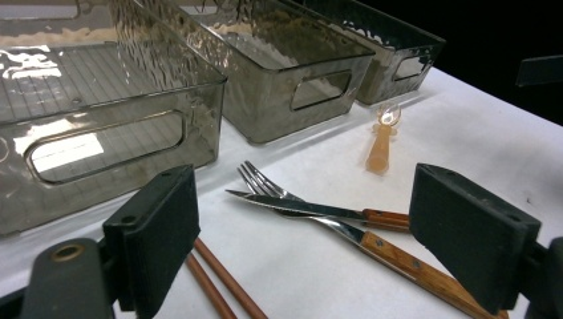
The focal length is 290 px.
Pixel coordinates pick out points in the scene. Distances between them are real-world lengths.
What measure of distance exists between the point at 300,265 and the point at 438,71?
51.8cm

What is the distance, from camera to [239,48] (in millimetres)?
436

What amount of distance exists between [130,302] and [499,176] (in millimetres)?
374

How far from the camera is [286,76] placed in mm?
231

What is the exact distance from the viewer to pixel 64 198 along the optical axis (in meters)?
0.169

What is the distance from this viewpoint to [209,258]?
17.8 centimetres

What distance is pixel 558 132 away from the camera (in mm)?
445

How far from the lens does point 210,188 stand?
0.223m

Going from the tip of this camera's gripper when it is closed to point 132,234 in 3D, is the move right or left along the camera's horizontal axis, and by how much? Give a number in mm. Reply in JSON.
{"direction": "left", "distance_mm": 40}

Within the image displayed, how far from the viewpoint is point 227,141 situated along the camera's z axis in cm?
26.9

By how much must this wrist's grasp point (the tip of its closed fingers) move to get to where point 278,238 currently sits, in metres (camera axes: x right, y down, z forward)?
(-0.012, 0.048, 0.088)

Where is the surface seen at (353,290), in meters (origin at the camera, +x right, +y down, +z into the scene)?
(0.046, 0.083, 0.183)

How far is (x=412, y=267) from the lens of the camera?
0.190 meters

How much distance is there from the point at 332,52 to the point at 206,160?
0.688 feet

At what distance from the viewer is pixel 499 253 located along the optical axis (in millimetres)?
67

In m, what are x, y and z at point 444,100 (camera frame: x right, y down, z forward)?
(0.255, -0.093, 0.450)

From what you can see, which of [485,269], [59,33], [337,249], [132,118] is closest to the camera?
[485,269]

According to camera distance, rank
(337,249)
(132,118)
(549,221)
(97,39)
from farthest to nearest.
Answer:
1. (97,39)
2. (549,221)
3. (337,249)
4. (132,118)

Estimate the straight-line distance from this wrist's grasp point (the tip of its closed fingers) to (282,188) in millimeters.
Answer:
126

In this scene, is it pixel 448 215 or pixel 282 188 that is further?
pixel 282 188

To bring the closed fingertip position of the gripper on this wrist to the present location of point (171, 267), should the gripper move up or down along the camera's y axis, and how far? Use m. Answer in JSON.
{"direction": "down", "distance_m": 0.021}

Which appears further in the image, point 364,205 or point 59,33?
point 59,33

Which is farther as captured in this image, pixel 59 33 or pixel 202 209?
pixel 59 33

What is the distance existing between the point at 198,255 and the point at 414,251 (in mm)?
156

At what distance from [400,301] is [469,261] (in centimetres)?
12.9

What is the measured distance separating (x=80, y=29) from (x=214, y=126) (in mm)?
258

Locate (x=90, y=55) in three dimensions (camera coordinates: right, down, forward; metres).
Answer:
(-0.222, -0.122, 0.333)
